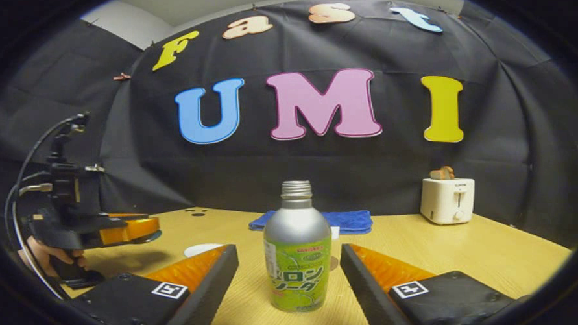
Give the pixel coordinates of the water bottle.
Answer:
(297, 256)

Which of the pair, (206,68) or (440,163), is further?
(206,68)

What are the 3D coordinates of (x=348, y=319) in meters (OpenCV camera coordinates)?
(0.068, 0.202, 0.163)

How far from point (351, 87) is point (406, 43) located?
0.327m

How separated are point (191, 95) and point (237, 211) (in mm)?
547

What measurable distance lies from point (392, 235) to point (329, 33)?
2.556 feet

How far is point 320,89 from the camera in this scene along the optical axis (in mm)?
645

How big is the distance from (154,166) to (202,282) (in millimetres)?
797

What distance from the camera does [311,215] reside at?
17.2 centimetres

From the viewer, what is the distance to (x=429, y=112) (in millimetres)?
562

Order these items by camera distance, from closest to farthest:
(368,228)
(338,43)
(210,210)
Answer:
(368,228) < (338,43) < (210,210)

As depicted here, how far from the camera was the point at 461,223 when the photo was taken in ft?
1.371

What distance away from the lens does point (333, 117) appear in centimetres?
65.0

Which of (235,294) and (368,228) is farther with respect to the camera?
(368,228)

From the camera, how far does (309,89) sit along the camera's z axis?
65.1 centimetres

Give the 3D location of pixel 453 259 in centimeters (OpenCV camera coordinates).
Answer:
(30.3, 19.6, 24.5)

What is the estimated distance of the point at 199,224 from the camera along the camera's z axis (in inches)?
22.87

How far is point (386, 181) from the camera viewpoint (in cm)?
63.7
